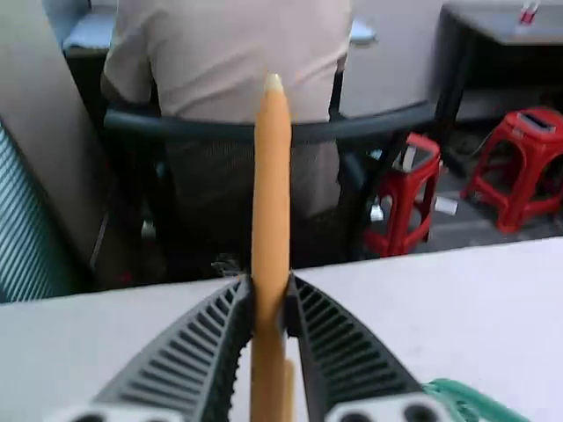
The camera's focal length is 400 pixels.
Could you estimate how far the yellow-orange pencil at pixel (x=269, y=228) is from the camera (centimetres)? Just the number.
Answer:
13.3
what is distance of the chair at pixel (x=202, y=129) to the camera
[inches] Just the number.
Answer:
22.8
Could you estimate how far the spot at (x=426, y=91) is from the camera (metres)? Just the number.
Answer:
2.232
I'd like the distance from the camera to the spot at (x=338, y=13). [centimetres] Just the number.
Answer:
68.0
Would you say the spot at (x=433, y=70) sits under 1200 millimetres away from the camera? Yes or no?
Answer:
no
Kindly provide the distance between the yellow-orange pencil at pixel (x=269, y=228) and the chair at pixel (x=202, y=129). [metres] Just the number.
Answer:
0.478
